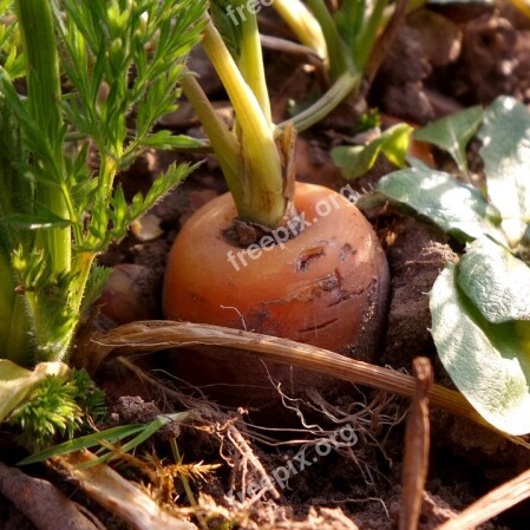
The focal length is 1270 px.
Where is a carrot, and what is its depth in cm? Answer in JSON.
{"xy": [269, 243], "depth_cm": 23.2}
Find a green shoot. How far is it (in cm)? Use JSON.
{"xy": [108, 439], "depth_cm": 20.3}
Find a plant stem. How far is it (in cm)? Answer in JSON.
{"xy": [252, 142], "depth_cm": 22.8}
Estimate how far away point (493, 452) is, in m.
0.217
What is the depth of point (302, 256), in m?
0.230
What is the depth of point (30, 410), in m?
0.198
